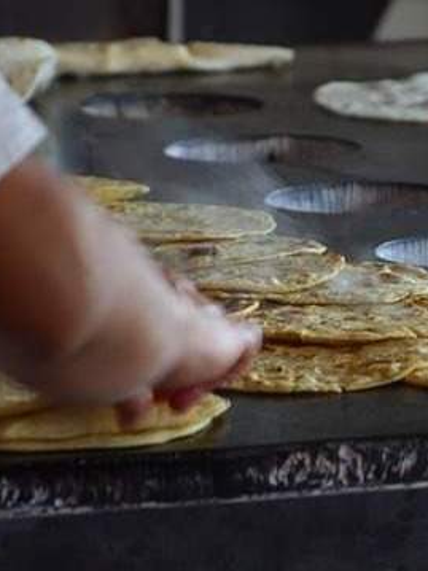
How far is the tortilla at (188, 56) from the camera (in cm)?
288.6
